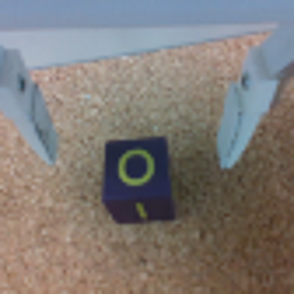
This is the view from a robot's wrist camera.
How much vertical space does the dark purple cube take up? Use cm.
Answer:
about 3.5 cm
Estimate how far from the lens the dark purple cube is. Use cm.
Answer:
about 18.6 cm
